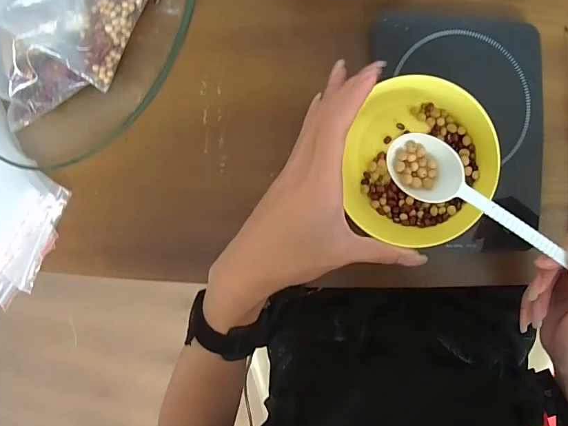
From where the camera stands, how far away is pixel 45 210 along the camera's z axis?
38.2 cm

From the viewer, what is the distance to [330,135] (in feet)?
0.844

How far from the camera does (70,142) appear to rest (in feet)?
1.192

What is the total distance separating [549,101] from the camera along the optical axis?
0.317 meters

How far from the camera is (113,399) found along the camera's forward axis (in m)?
1.254

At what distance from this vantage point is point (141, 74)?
34.7 centimetres

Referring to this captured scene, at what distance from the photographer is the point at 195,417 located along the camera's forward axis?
0.335m

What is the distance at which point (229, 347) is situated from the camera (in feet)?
1.013

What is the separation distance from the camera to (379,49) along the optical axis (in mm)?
321
